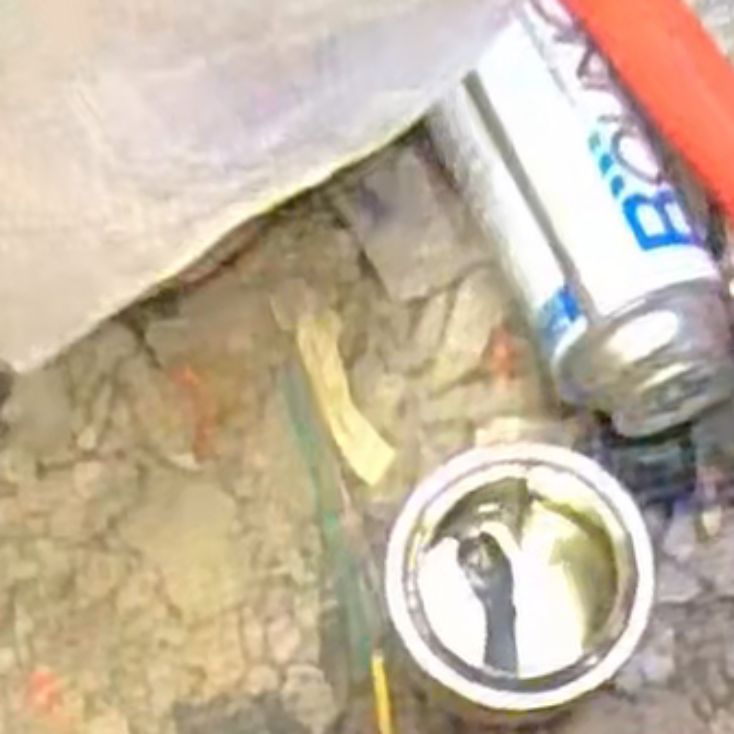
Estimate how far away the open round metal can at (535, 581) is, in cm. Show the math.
Opposite edges: (519, 440), (517, 722)
Real span ≈ 9.6 cm
Apparent span = √((519 − 517)² + (722 − 440)²) = 282 px
Focal length ≈ 1700 px
Distance = focal length × real span / apparent span = 1700 × 9.6 / 282 = 57.9 cm
